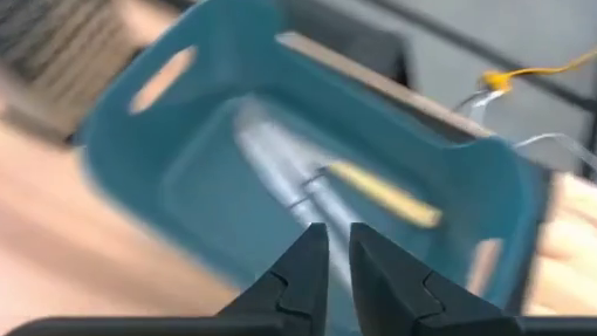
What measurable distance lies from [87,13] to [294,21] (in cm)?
39.8

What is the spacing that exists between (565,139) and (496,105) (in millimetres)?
315

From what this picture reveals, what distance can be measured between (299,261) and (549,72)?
190.5 centimetres

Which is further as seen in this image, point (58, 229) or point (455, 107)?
point (455, 107)

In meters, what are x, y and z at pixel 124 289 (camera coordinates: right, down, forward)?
(-0.143, 0.100, 0.314)

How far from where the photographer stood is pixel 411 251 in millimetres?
344

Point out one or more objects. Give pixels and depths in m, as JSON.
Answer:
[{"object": "gold utensil", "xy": [382, 195], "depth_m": 0.356}]

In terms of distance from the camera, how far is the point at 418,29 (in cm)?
158.1

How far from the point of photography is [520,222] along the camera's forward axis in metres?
0.250

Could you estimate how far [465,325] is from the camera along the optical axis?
4.6 cm

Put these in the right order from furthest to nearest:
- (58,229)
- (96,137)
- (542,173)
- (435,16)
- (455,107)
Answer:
(435,16)
(455,107)
(542,173)
(58,229)
(96,137)

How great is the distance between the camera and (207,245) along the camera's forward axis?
0.333 metres

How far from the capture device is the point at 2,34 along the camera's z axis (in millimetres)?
240

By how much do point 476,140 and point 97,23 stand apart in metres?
0.318

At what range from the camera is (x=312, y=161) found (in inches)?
14.39

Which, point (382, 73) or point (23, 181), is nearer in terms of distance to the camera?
point (23, 181)

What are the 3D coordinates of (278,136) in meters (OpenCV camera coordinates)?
(-0.019, -0.031, 0.370)

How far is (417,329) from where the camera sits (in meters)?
0.060
